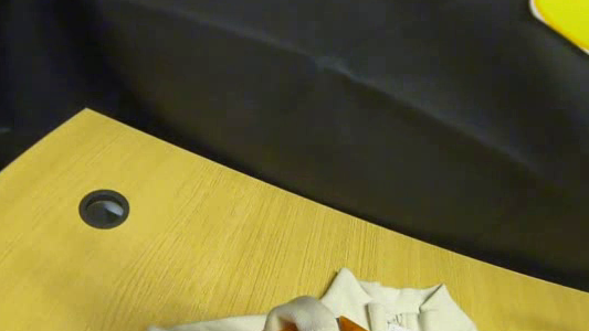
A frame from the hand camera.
Please tell me the depth of the spot at pixel (235, 321) as seen from the camera.

0.24 m

Please tell me the depth of the spot at pixel (113, 297) as seen from the camera.

0.24 m

Please tell me the depth of the spot at pixel (397, 43) as seen from the camera.

0.30 m

Please tell me the depth of the spot at pixel (95, 105) as seen from the camera.

0.44 m

Please tell me the depth of the spot at pixel (501, 312) as seen from the camera.

0.34 m

Please tell me the depth of the spot at pixel (266, 64) as seen from the camera.

0.34 m

How far is the spot at pixel (113, 297) from the spot at pixel (235, 321)?

0.10 m

Can you estimate how far the spot at pixel (501, 312) is from the spot at pixel (388, 20)?

0.40 m

